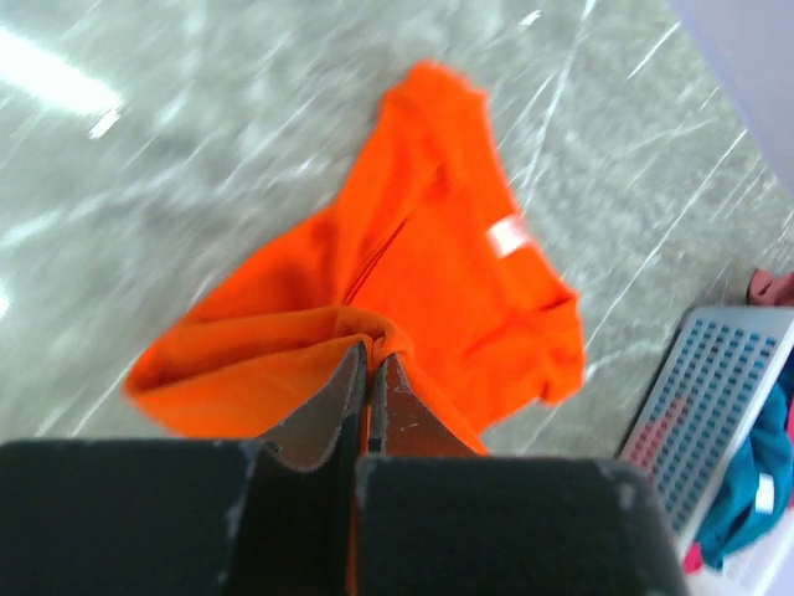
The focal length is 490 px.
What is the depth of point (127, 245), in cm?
23.2
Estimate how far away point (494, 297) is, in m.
0.342
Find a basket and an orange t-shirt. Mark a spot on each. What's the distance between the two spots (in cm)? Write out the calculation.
Basket: at (713, 397), depth: about 42.9 cm
Orange t-shirt: at (434, 275), depth: about 31.5 cm
Gap in the image plane: about 27.8 cm
Depth gap = 42.9 - 31.5 = 11.4 cm
Distance = sqrt(gap in the image plane^2 + depth gap^2) = sqrt(27.8^2 + 11.4^2) = 30.0 cm
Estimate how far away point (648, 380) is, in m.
0.495
